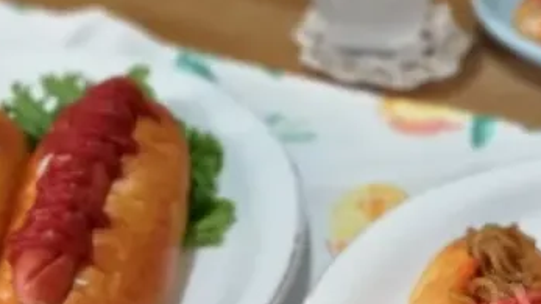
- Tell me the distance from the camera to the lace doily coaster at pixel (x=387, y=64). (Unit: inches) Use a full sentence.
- The distance from the camera to the lace doily coaster at pixel (x=387, y=64) is 33.7 inches.
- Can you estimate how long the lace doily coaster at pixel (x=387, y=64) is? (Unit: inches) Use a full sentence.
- The actual length of the lace doily coaster at pixel (x=387, y=64) is close to 3.4 inches.
